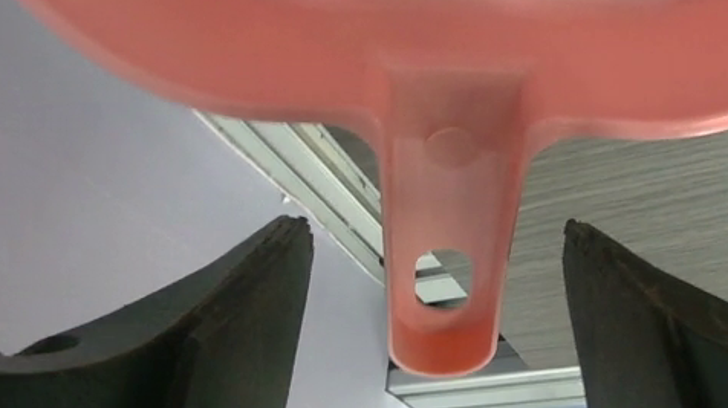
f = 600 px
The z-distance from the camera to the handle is 11.2 centimeters.
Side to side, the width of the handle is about 2.6 centimeters.
